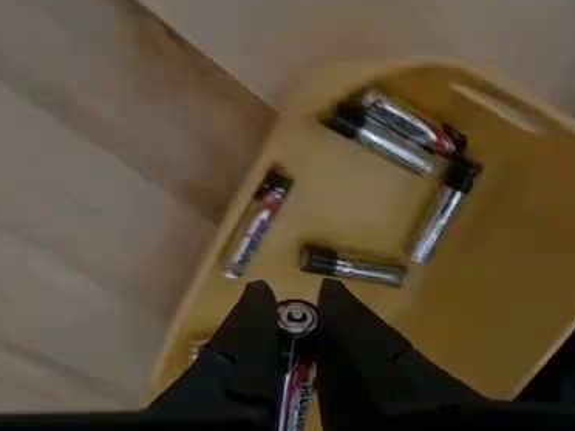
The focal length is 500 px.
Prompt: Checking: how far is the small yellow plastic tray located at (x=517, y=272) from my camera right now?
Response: Roughly 17.6 cm from the viewpoint.

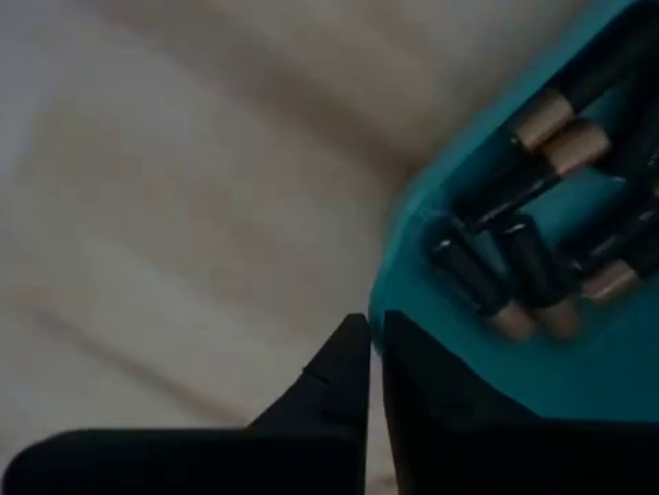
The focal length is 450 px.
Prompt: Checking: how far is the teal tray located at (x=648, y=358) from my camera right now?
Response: Roughly 15.8 cm from the viewpoint.

